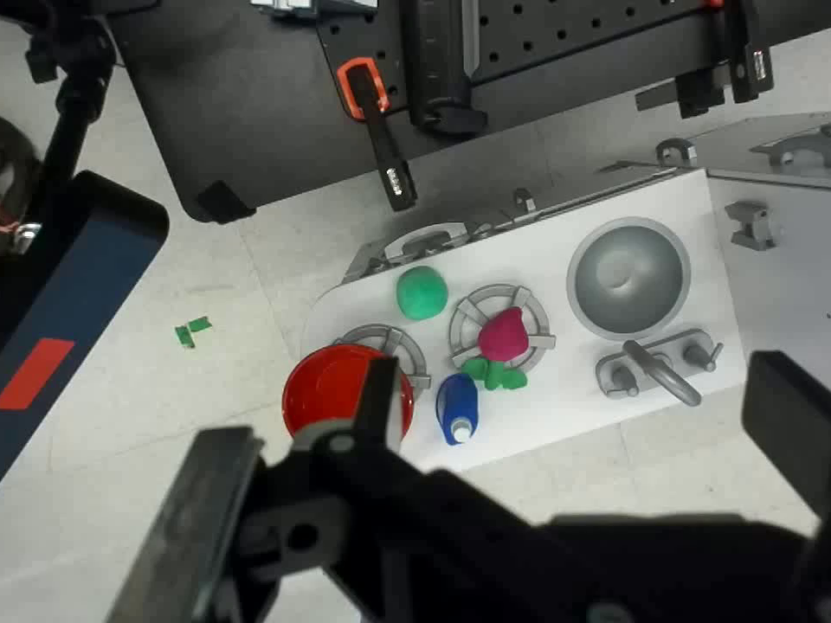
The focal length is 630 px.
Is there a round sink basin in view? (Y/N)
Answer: Y.
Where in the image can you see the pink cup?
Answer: I can't find the pink cup in this picture.
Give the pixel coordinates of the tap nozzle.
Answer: 661,374
